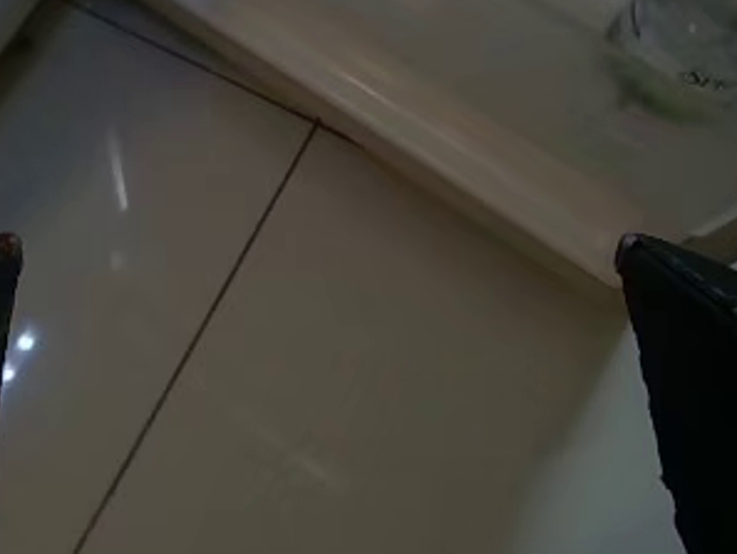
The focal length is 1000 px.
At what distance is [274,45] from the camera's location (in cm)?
78.5

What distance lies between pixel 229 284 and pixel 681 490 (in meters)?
0.69

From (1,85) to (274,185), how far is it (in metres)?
0.24

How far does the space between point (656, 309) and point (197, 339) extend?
0.68 metres

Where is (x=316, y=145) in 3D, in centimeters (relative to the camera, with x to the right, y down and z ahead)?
(-4.3, -10.7, 80.5)

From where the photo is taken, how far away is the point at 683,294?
101 mm

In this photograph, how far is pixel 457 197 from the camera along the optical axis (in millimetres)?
805

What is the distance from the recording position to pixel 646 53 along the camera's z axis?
405 mm

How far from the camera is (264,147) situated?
78.9 cm

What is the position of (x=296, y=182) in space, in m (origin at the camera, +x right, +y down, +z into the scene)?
(-0.058, -0.076, 0.793)

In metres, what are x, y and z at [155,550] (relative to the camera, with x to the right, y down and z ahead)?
(-0.153, 0.193, 0.721)

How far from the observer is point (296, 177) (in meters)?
0.79

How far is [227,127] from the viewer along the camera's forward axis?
78.2 cm

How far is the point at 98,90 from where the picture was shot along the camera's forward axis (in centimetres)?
77.5

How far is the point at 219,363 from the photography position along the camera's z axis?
2.507 feet
